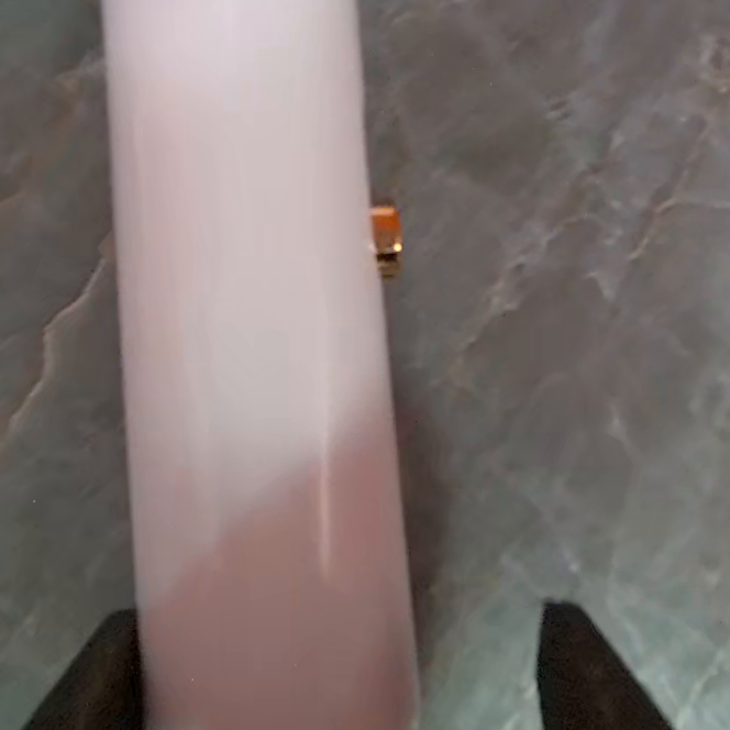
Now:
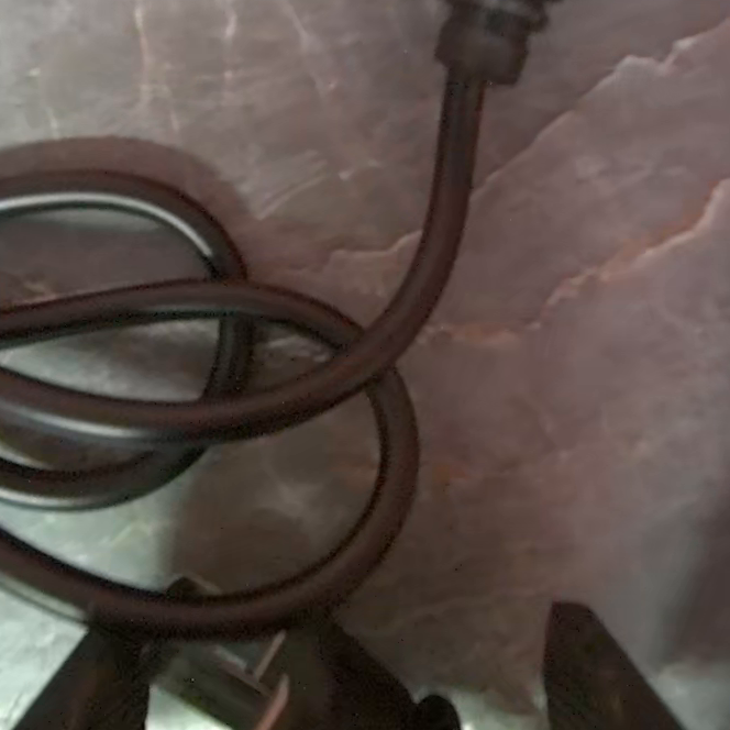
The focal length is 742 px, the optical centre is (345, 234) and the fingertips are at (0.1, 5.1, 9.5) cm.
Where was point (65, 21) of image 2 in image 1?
out of view
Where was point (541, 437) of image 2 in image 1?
[3, 618]
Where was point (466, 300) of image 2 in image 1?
out of view
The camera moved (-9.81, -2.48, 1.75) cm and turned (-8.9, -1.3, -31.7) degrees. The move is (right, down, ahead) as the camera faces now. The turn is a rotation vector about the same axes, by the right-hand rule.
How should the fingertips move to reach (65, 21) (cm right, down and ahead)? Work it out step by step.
In image 1: out of view, so can't triangulate
Estimated depth ≈ 10.3 cm
Right of the camera ≈ -3.9 cm
Down from the camera ≈ -2.8 cm
From the fingertips = (right, down, depth) − fingertips = (-3.9, -2.8, 10.3) − (0.1, 5.1, 9.5) = (-4.0, -7.9, 0.8) cm
Between the fingers? no
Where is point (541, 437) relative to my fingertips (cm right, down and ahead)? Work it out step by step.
In image 1: (3, 618)
Lens distortion: small
With the camera's turn undone = (3, 618) rotated by (8.9, 1.3, 31.7) degrees = (-75, 270)
Disparity in x = -75 − 541 = -616 px
Pixels from centre = -75 − 345 = -420 px
Depth = (focal length × move right − pixels from centre × move ahead) ÷ disparity = (742 × (-9.81) − (-420) × 1.75) ÷ (-616) = (-7279.02 − (-735)) ÷ (-616) = -6544.02 ÷ (-616) = 10.6 cm
Right of the camera ≈ 2.8 cm
Down from the camera ≈ 2.7 cm
From the fingertips = (right, down, depth) − fingertips = (2.8, 2.7, 10.6) − (0.1, 5.1, 9.5) = (2.7, -2.4, 1.1) cm
Between the fingers? no
